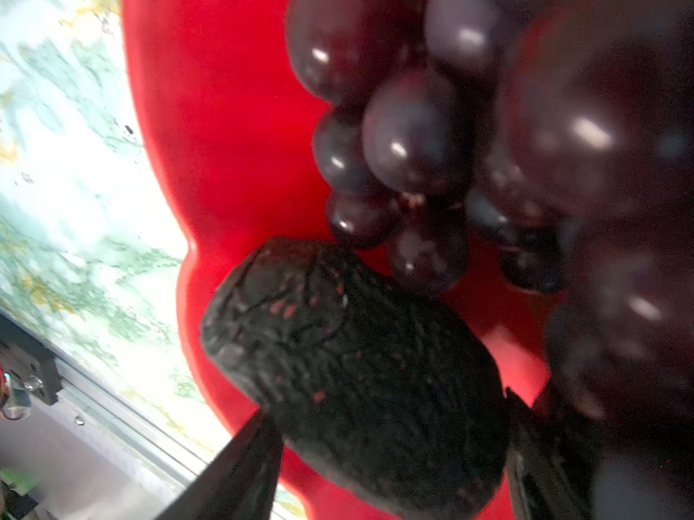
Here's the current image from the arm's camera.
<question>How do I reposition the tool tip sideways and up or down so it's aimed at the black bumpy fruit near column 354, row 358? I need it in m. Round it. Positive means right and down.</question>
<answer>[-0.01, -0.03]</answer>
